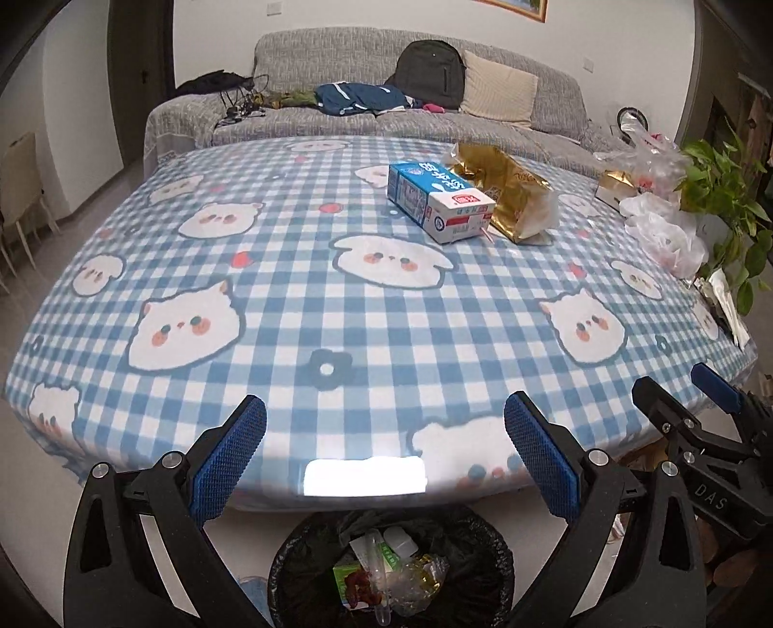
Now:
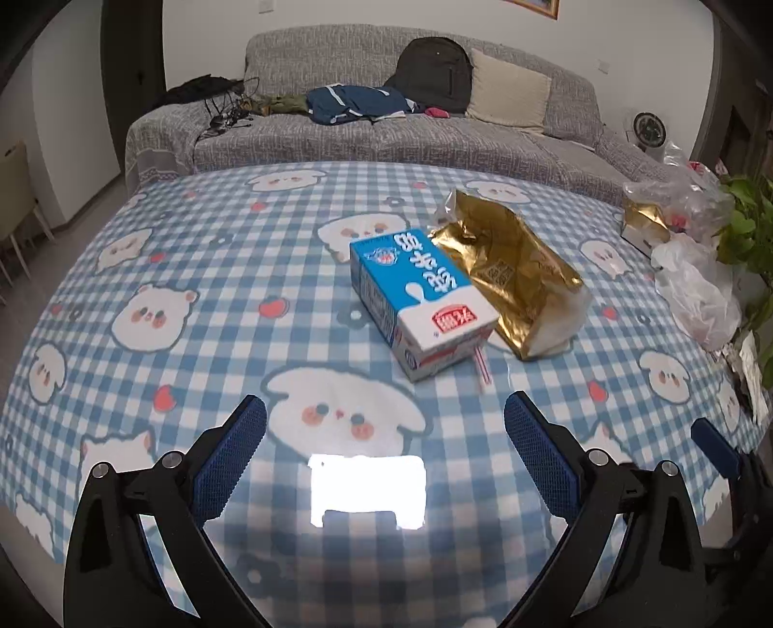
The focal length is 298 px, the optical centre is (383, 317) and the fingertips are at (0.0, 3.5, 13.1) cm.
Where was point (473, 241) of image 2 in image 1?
[472, 177]
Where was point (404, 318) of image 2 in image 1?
[433, 195]
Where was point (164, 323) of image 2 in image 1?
[236, 220]
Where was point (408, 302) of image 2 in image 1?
[434, 190]
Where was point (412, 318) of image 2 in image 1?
[438, 196]
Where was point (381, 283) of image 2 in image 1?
[415, 181]
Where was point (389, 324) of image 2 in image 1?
[421, 208]
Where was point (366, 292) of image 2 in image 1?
[402, 193]
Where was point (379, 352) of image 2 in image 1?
[413, 229]
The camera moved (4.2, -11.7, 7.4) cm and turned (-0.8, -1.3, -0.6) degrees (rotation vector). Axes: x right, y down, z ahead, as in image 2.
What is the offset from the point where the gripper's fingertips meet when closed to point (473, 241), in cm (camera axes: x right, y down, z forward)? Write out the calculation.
Same point in image 1: (472, 177)
Lens distortion: too large to triangulate
Estimated depth ~ 27.3 cm
Right of the camera ~ 8.7 cm
Down from the camera ~ -7.3 cm
From the fingertips = (right, down, depth) - fingertips = (8.7, -7.3, 27.3) - (0.0, 3.5, 13.1) = (8.7, -10.8, 14.2) cm
Between the fingers? no
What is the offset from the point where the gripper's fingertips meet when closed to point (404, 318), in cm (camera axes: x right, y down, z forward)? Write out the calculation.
Same point in image 1: (433, 195)
Lens distortion: too large to triangulate
Estimated depth ~ 18.3 cm
Right of the camera = (x - centre x) * depth / focal length = (404 - 383) * 18.3 / 298 = 1.3 cm
Down from the camera = (y - centre y) * depth / focal length = (318 - 317) * 18.3 / 298 = 0.1 cm
From the fingertips = (right, down, depth) - fingertips = (1.3, 0.1, 18.3) - (0.0, 3.5, 13.1) = (1.3, -3.4, 5.2) cm
Between the fingers? no
